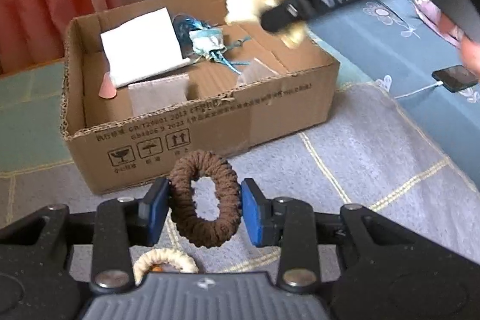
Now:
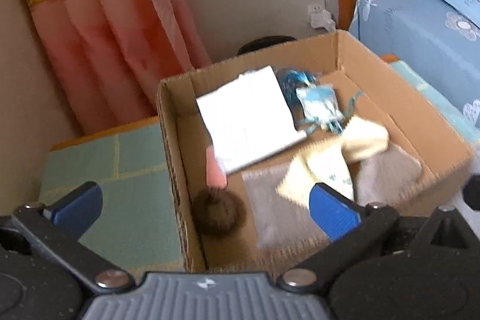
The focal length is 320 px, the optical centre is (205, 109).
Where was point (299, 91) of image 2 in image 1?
[192, 32]
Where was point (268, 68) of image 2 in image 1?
[163, 9]
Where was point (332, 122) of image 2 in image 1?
[214, 51]
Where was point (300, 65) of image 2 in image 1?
[195, 13]
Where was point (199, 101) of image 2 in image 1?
[103, 35]
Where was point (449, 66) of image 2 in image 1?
[361, 45]
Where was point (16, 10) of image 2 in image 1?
out of view
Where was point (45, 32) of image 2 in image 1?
out of view
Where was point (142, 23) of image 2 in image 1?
out of view
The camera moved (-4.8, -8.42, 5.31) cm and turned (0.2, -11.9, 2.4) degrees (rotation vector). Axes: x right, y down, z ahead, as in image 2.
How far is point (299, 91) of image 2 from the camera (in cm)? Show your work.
In image 1: (192, 32)
Lens distortion: small
Without the rotation = (192, 32) rotated by (-0.2, 11.9, -2.4) degrees = (256, 31)
Parallax in y = 31 − 91 = -60 px
Pixels from centre = 31 − 109 = -78 px
Depth = (focal length × move down − pixels from centre × move ahead) / parallax = (320 × (-8.42) − (-78) × 5.31) / (-60) = (-2694.4 − (-414.18)) / (-60) = -2280.22 / (-60) = 38.0 cm
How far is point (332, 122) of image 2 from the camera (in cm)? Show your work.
In image 1: (214, 51)
Lens distortion: too large to triangulate
Depth ≈ 32.0 cm
